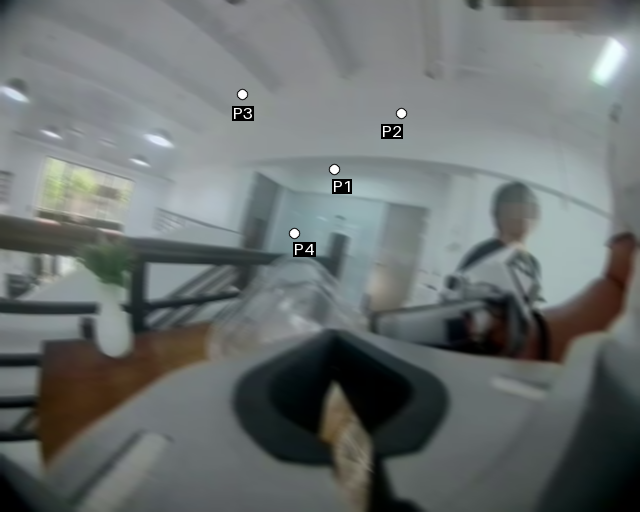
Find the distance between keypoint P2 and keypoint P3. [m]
3.32
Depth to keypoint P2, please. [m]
1.62
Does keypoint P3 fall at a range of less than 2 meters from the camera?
Nope
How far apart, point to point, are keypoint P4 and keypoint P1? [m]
1.94
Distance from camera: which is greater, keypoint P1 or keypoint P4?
keypoint P4
